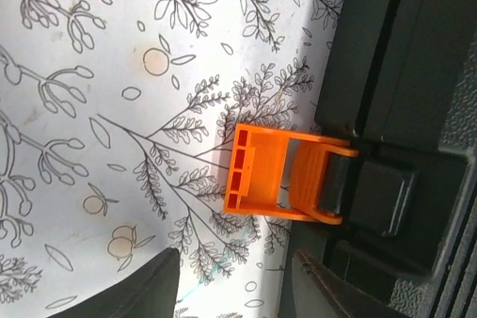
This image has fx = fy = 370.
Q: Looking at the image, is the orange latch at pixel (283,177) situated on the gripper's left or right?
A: For the orange latch at pixel (283,177), it's right.
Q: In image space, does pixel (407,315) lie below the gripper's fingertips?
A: Yes.
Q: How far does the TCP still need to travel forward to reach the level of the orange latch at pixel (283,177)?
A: The orange latch at pixel (283,177) is 36 mm ahead.
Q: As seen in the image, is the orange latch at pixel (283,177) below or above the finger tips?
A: The orange latch at pixel (283,177) appears above the finger tips in the image.
